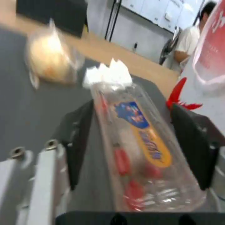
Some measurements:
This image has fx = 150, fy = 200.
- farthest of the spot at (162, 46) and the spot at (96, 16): the spot at (162, 46)
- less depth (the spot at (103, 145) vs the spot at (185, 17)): the spot at (103, 145)
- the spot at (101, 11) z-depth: 2.75 metres
